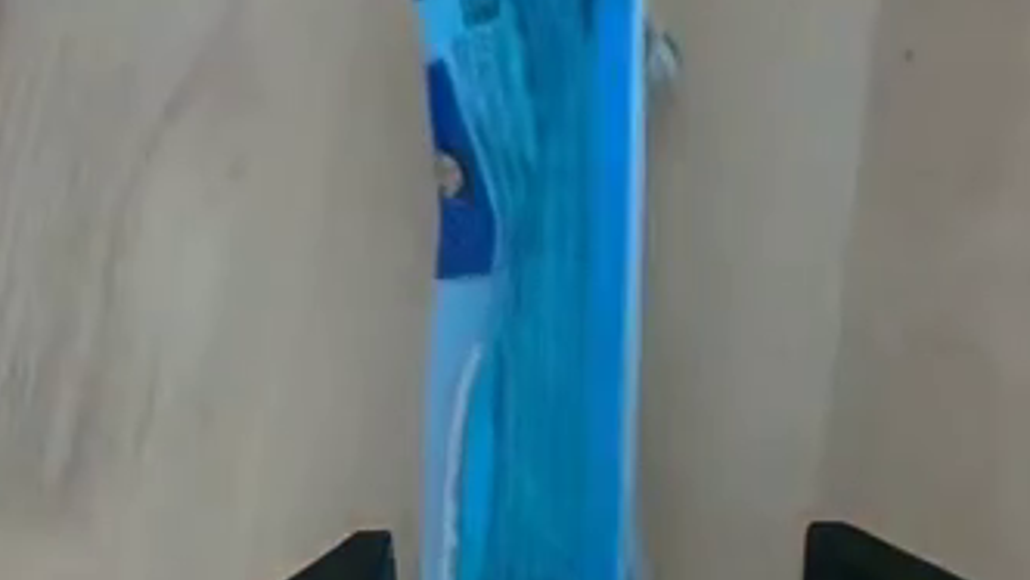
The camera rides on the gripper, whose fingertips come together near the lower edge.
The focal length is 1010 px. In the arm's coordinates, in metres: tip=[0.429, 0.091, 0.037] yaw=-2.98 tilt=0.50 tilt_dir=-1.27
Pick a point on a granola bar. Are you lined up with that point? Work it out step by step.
Granola bar: at (541, 404)
Going straight down, the gripper lands at: (593, 553)
Gap right in the picture ~ -0.007 m
Gap up in the picture ~ 0.019 m
Picture right, in the arm's axes = (cos(yaw), sin(yaw)) = (cos(-2.98), sin(-2.98)) = (-0.987, -0.161)
Picture up, in the arm's axes = (-sin(yaw), cos(yaw)) = (0.161, -0.987)
Move = gap right * picture right + gap up * picture up = -0.007 * (-0.987, -0.161) + 0.019 * (0.161, -0.987) = (0.010, -0.018) m
New position = tip + move = (0.429, 0.091) + (0.010, -0.018) = (0.439, 0.073) m
Length of the move = sqrt(0.010**2 + (-0.018)**2) = 0.021 m
Lined up (within 0.02 m)? 0.021 >= 0.02, so no
